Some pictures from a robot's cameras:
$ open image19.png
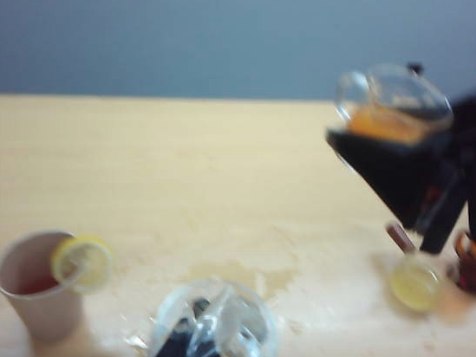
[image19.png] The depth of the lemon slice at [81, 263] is 34.8 cm.
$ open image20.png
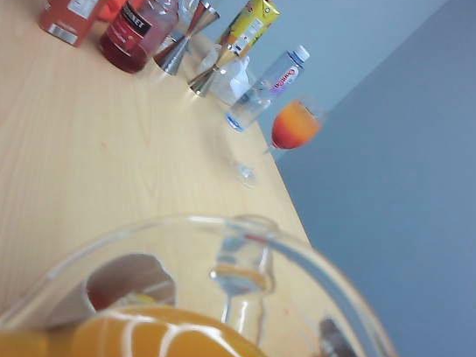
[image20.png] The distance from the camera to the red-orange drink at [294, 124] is 72.6 cm.
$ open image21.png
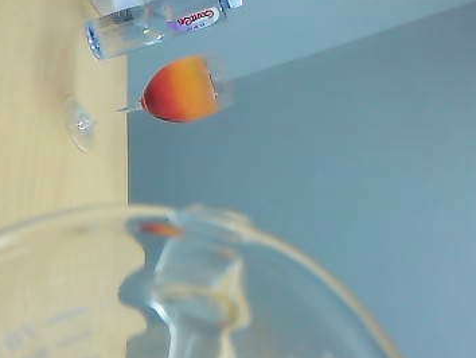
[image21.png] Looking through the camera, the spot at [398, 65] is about 236.6 cm away.
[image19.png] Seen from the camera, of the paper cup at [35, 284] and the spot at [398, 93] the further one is the paper cup at [35, 284].
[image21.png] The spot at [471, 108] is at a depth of 213.0 cm.
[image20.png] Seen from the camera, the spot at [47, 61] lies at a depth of 60.4 cm.
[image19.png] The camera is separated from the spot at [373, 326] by 45.1 cm.
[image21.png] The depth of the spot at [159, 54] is 244.5 cm.
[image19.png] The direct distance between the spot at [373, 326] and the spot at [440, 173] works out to 29.1 cm.
